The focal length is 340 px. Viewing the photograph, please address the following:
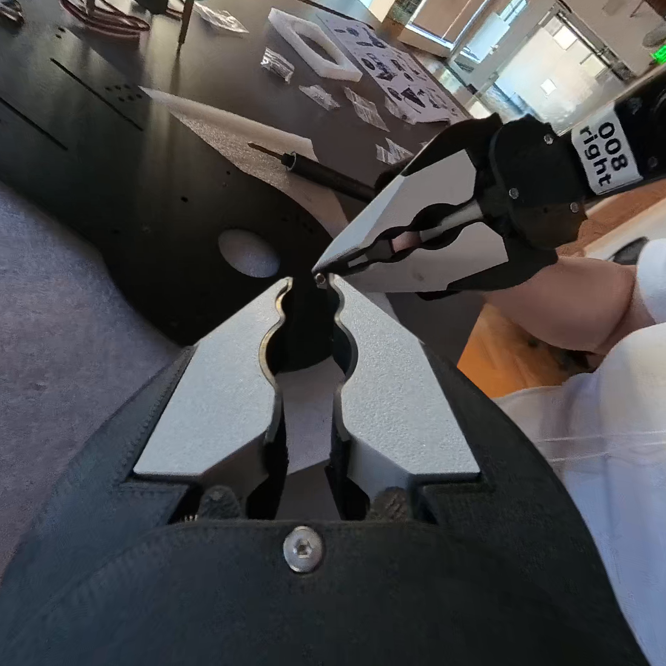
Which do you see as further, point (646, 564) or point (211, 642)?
point (646, 564)

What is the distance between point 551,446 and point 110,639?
0.934 ft

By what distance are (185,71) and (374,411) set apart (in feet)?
1.135

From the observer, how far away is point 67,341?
0.133 m

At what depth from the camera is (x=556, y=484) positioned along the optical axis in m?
0.066

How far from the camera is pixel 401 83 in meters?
0.664

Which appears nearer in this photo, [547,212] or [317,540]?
[317,540]

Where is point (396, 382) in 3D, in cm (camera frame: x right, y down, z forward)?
(1.5, 1.1, 8.5)

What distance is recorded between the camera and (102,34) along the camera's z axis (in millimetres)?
239

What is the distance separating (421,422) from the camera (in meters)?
0.076

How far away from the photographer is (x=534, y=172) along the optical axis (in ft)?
0.606

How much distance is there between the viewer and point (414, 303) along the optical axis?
30.0cm

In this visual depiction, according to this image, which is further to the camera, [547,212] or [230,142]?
[230,142]

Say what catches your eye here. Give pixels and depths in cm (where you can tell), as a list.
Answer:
- small screw (320,278)
- black plate (153,185): 18.9 cm

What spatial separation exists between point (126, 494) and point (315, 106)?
0.455 meters

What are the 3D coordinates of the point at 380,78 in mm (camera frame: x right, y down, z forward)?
(89, -488, 624)

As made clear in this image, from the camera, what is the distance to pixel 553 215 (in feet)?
0.621

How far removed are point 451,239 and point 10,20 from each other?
30.1 cm
